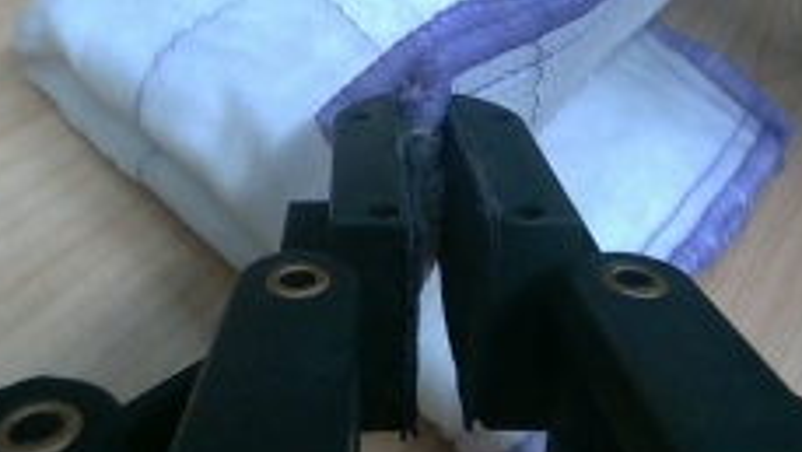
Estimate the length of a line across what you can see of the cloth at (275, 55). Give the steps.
Physical size ≈ 16.9 cm
Edge pixels: (26, 64), (691, 41)
Size in pixels = √((691 - 26)² + (64 - 41)²) = 665 px
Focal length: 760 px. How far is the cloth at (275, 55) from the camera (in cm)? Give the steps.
Distance from the camera = focal length · physical size / size in pixels = 760 · 16.9 / 665 = 19.3 cm
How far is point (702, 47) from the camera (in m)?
0.208
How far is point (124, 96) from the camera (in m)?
0.146
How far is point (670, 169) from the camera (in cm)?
18.2
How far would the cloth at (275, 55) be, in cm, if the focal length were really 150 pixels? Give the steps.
Distance from the camera = focal length · physical size / size in pixels = 150 · 16.9 / 665 = 3.8 cm
